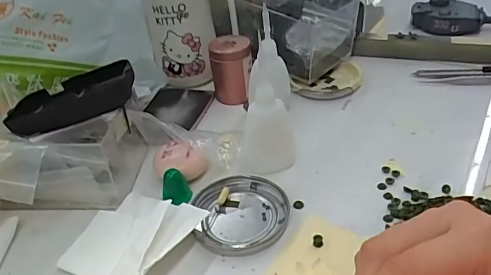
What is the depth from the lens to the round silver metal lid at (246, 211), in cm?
36.3
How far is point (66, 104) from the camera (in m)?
0.381
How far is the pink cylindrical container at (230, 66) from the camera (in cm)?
49.3
